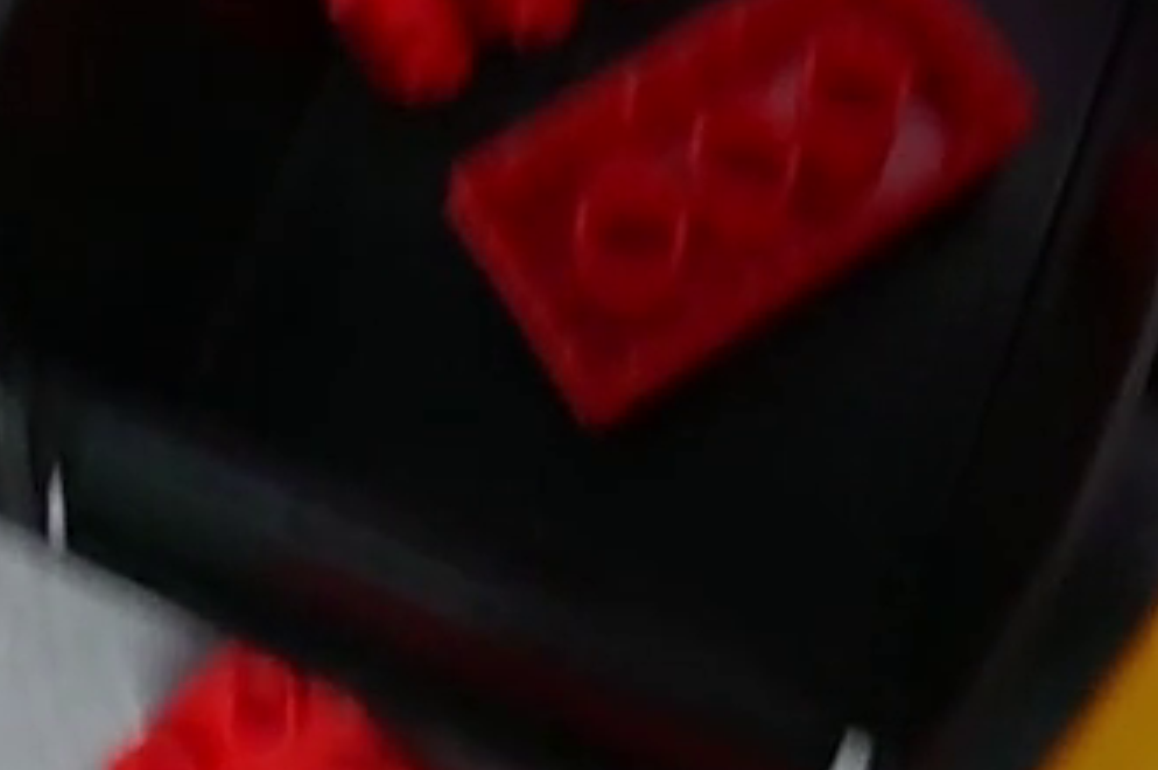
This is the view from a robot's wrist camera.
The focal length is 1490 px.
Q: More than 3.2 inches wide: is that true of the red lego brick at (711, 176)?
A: no
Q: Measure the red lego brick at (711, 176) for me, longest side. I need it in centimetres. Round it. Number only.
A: 7
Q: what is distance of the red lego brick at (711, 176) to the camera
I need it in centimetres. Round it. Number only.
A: 17
